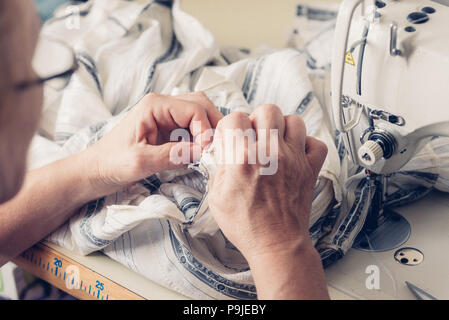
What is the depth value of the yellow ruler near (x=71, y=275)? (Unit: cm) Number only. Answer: 66.9
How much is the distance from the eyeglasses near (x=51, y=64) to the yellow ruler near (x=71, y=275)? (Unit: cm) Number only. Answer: 19.2
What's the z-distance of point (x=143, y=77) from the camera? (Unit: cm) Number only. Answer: 80.6
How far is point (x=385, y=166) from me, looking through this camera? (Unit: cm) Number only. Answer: 65.3
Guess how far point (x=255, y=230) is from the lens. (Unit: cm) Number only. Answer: 57.2
